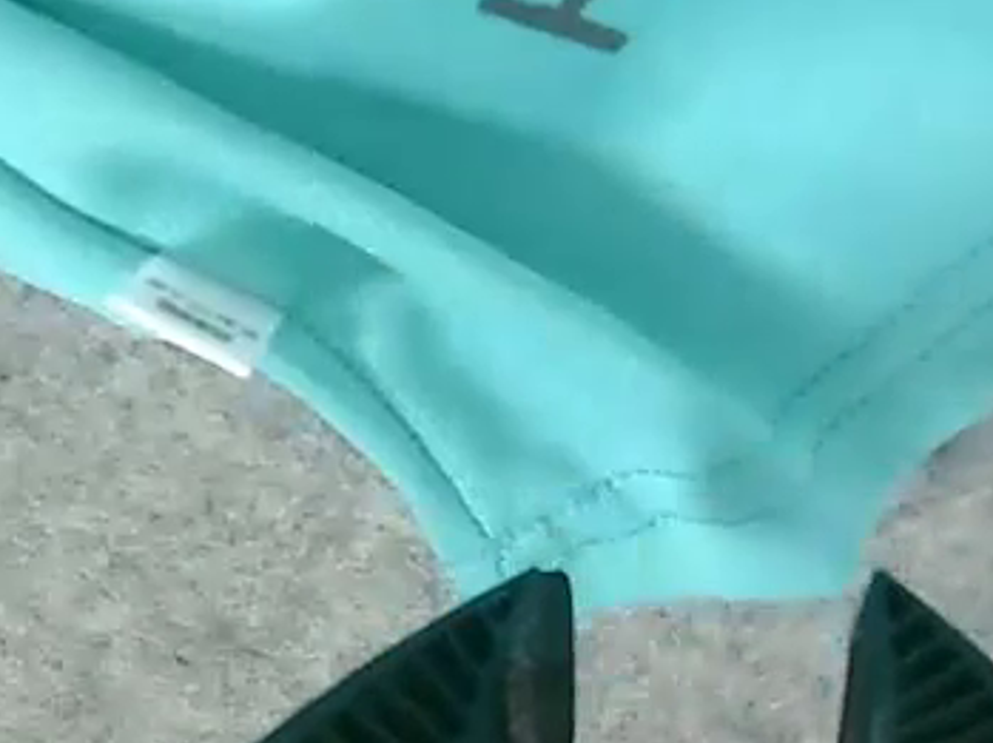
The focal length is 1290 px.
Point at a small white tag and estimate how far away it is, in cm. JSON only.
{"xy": [186, 308], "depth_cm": 16.1}
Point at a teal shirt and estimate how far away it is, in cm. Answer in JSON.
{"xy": [672, 109], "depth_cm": 15.0}
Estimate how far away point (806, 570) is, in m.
0.17
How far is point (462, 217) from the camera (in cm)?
15.9
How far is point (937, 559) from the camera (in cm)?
18.0
